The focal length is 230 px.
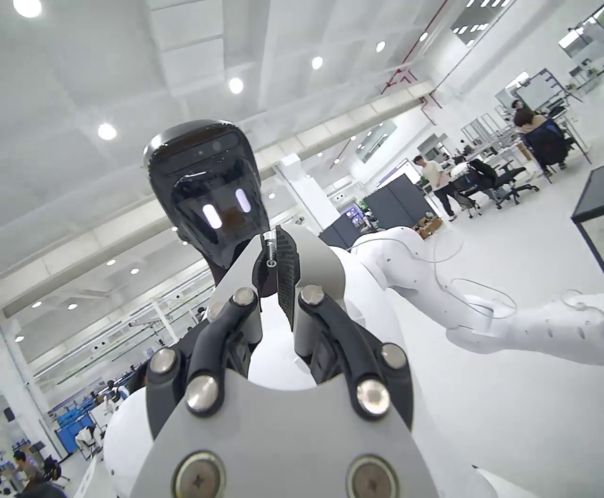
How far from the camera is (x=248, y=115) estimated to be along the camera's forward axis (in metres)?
4.55

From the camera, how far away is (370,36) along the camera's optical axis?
4486 mm

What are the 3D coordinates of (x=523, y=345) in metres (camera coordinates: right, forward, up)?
(0.433, 0.374, -0.192)

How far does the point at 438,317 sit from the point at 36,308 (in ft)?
22.94

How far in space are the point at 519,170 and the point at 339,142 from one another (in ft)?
13.30

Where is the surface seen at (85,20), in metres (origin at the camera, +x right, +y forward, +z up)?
(-2.159, 2.130, 2.354)

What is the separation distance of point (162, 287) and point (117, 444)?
658.4cm

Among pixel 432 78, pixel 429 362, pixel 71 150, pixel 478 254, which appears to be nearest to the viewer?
pixel 429 362

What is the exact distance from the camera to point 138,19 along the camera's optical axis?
2408mm

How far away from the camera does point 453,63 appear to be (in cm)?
546.3

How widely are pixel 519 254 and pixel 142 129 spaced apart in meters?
5.18

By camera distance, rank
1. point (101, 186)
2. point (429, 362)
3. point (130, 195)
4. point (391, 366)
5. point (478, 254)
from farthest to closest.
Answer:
point (130, 195), point (101, 186), point (478, 254), point (429, 362), point (391, 366)

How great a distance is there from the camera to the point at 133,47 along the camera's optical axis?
2609mm

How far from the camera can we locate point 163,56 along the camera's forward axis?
9.484 ft

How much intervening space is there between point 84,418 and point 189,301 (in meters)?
2.88

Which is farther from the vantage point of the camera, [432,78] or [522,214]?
[432,78]

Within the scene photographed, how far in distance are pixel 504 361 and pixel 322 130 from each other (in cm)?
582.9

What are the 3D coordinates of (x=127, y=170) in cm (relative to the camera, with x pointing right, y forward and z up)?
(-285.1, 394.1, 124.9)

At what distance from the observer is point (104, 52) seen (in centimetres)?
247.9

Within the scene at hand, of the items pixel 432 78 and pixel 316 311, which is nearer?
pixel 316 311

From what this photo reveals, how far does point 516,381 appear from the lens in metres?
1.05

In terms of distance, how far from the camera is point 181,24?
2.71 m

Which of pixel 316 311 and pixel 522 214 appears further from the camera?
pixel 522 214
